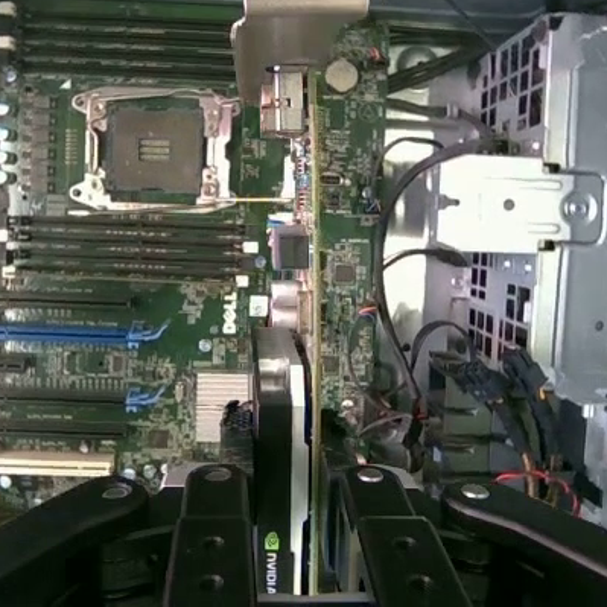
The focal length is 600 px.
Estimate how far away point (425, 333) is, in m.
0.364
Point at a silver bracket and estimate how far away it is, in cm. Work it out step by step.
Position in the image: (501, 203)
Edge pixels: (438, 202), (601, 209)
Size in the image = sqrt((601 - 438)^2 + (209 - 202)^2) = 163 px
Real size: about 8.4 cm
Distance = focal length * real size / size in the image = 600 * 8.4 / 163 = 30.9 cm
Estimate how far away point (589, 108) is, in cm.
30.0
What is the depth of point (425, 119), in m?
0.391
